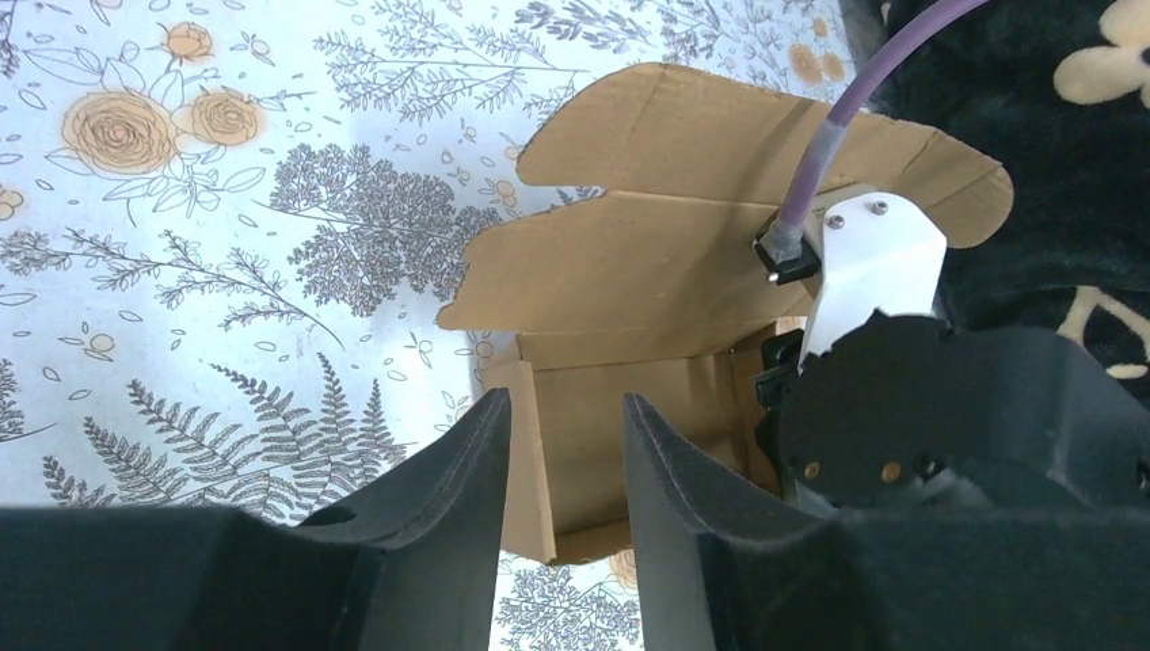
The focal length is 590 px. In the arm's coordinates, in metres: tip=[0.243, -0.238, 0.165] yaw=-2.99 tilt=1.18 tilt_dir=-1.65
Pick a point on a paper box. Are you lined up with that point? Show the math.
Paper box: at (620, 277)
Going straight down, the gripper lands at: (416, 440)
Offset right in the picture ≈ 0.056 m
Offset up in the picture ≈ 0.063 m
Picture right, in the arm's axes = (cos(yaw), sin(yaw)) = (cos(-2.99), sin(-2.99)) = (-0.989, -0.151)
Picture up, in the arm's axes = (-sin(yaw), cos(yaw)) = (0.151, -0.989)
Move = offset right * picture right + offset up * picture up = 0.056 * (-0.989, -0.151) + 0.063 * (0.151, -0.989) = (-0.046, -0.071) m
New position = tip + move = (0.243, -0.238) + (-0.046, -0.071) = (0.197, -0.309) m
Distance to move = sqrt((-0.046)^2 + (-0.071)^2) = 0.085 m
Lined up (within 0.02 m)? 0.085 >= 0.02, so no
